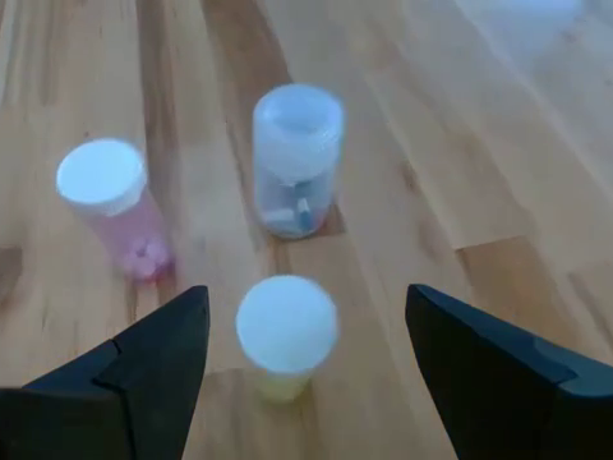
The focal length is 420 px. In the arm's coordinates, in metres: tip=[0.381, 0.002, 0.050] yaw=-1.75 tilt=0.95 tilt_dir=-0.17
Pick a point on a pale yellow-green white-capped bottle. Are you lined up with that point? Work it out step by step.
Pale yellow-green white-capped bottle: pixel (285, 335)
Going straight down, the gripper lands at: (309, 338)
Error right in the picture ≈ -0.008 m
Error up in the picture ≈ 0.001 m
Picture right, in the arm's axes = (cos(yaw), sin(yaw)) = (cos(-1.75), sin(-1.75)) = (-0.178, -0.984)
Picture up, in the arm's axes = (-sin(yaw), cos(yaw)) = (0.984, -0.178)
Move = error right * picture right + error up * picture up = -0.008 * (-0.178, -0.984) + 0.001 * (0.984, -0.178) = (0.002, 0.008) m
Target = tip + move = (0.381, 0.002) + (0.002, 0.008) = (0.383, 0.010) m
Distance to move = sqrt(0.002^2 + 0.008^2) = 0.008 m
Lined up (within 0.02 m)? 0.008 < 0.02, so yes
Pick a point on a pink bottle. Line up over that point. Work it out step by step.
Pink bottle: pixel (113, 203)
Going straight down, the gripper lands at: (309, 338)
Error right in the picture ≈ -0.059 m
Error up in the picture ≈ 0.031 m
Picture right, in the arm's axes = (cos(yaw), sin(yaw)) = (cos(-1.75), sin(-1.75)) = (-0.178, -0.984)
Picture up, in the arm's axes = (-sin(yaw), cos(yaw)) = (0.984, -0.178)
Move = error right * picture right + error up * picture up = -0.059 * (-0.178, -0.984) + 0.031 * (0.984, -0.178) = (0.041, 0.053) m
Target = tip + move = (0.381, 0.002) + (0.041, 0.053) = (0.422, 0.055) m
Distance to move = sqrt(0.041^2 + 0.053^2) = 0.067 m
Lined up to begin with (within 0.02 m)? 0.067 >= 0.02, so no
